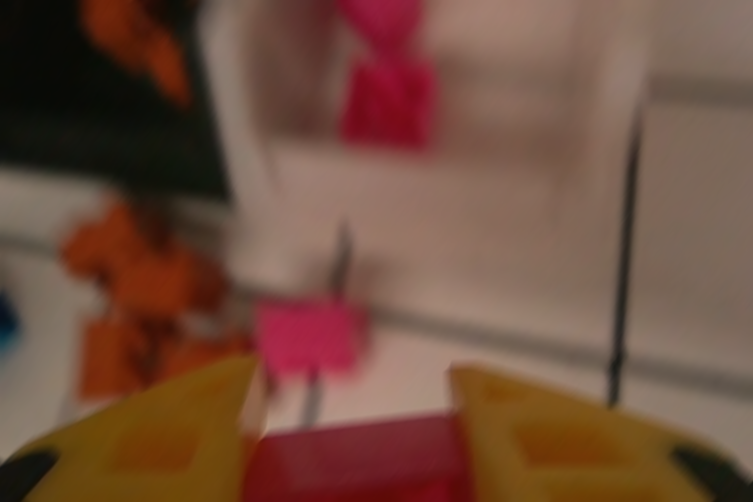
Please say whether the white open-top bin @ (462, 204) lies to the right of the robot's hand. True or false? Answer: True
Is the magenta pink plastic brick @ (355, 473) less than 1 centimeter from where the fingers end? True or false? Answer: False
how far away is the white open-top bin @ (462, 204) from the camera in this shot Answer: About 17.6 centimeters.
